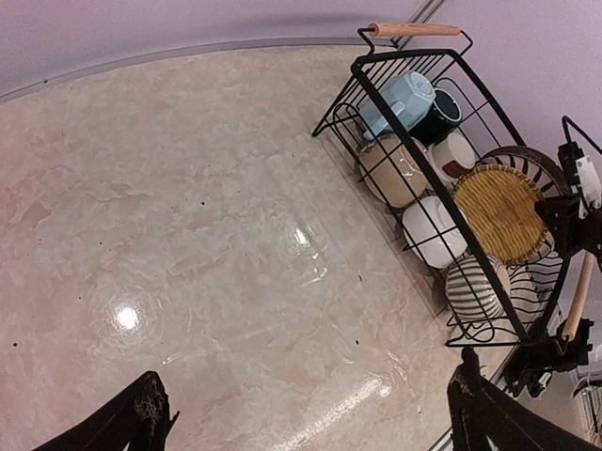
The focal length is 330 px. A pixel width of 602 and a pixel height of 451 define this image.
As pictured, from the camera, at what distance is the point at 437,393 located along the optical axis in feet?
1.393

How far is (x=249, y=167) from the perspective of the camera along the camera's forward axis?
16.96 inches

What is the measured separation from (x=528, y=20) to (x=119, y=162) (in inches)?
31.06

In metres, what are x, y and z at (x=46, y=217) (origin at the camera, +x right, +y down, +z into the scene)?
(-0.292, -0.010, 0.302)

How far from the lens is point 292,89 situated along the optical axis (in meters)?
0.515

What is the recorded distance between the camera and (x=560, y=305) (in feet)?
2.095

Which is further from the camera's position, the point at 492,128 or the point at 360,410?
the point at 492,128

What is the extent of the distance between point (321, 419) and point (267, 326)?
13.2 centimetres

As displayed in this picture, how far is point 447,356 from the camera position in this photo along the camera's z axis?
0.453 meters

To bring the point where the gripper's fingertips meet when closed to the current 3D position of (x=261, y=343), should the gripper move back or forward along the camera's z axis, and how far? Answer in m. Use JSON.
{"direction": "forward", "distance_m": 0.264}

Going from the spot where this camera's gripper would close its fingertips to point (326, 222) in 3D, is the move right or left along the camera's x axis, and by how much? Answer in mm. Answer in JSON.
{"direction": "right", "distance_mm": 32}

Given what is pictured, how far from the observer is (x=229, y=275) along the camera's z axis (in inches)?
14.63

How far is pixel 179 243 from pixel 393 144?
31.2cm

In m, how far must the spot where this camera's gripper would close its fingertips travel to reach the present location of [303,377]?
0.295

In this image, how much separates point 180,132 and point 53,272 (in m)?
0.237

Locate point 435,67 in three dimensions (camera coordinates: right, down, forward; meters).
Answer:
(0.275, -0.326, 0.591)

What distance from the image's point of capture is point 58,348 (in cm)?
26.5

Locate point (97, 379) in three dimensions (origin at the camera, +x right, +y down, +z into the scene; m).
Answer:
(-0.210, 0.157, 0.272)

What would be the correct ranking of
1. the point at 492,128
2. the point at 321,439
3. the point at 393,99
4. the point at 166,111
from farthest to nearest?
the point at 492,128 > the point at 393,99 > the point at 166,111 > the point at 321,439

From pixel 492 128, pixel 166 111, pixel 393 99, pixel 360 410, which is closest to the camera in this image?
pixel 360 410

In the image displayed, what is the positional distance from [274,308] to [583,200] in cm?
40.5

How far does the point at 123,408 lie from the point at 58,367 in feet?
0.966

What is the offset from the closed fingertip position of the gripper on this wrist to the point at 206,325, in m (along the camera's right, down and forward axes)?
(-0.105, 0.057, 0.246)

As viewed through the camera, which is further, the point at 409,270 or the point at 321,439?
the point at 409,270

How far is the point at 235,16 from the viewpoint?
0.472 m

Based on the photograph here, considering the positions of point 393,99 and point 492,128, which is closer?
point 393,99

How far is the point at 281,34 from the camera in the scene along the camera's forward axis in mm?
567
